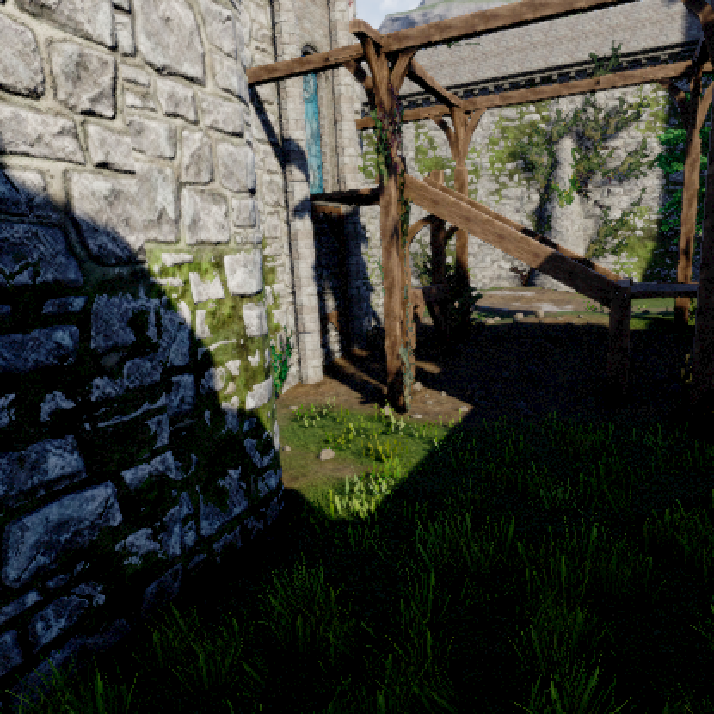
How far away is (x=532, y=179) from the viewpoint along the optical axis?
36798 mm

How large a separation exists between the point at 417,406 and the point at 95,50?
9540 mm

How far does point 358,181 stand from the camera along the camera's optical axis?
18.5 meters

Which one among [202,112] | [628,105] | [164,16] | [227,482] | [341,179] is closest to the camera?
[164,16]

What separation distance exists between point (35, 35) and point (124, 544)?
14.5ft

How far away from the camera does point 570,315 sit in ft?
56.3

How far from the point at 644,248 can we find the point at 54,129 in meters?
36.6

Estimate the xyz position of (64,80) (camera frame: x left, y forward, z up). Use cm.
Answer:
(241, 468, 228)

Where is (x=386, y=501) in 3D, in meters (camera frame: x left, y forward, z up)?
(-0.43, 7.94, -2.11)

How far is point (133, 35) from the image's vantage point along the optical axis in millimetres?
5294

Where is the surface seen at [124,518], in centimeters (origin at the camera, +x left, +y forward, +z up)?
(223, 528, -156)

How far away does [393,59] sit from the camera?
12.2m

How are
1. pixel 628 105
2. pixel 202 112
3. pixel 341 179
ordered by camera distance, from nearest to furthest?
pixel 202 112, pixel 341 179, pixel 628 105

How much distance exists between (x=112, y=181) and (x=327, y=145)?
40.7 ft

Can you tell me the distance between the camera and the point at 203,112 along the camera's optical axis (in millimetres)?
6150

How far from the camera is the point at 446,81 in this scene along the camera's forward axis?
37.7 meters

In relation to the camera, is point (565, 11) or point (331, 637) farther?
point (565, 11)

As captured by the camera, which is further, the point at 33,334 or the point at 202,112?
the point at 202,112

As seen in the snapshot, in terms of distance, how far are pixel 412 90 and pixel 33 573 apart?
132ft

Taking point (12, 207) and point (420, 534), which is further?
point (420, 534)

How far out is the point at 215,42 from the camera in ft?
20.7

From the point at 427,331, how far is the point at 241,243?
12548mm

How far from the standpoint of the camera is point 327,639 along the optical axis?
16.7 feet
